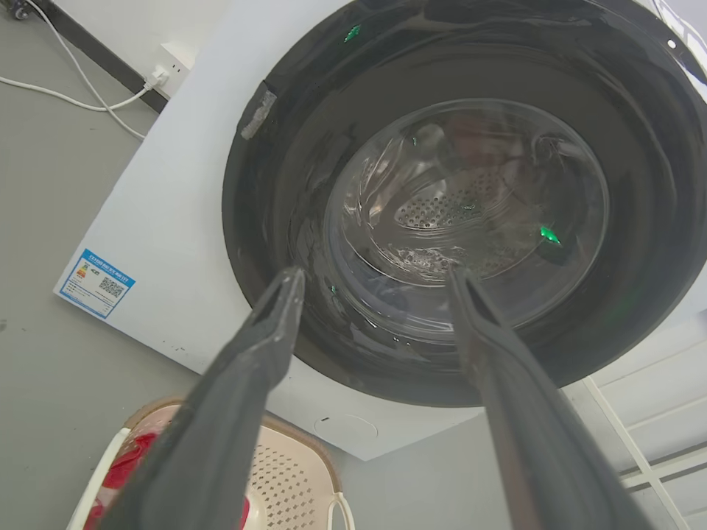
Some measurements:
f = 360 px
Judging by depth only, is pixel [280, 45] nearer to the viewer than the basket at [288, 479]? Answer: Yes.
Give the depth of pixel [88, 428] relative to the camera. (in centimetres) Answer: 48.2 centimetres.
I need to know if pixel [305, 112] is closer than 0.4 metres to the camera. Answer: Yes.
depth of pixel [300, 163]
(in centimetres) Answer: 34.3 centimetres.
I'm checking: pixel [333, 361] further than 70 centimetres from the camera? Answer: No.
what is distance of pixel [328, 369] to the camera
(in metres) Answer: 0.485 metres.
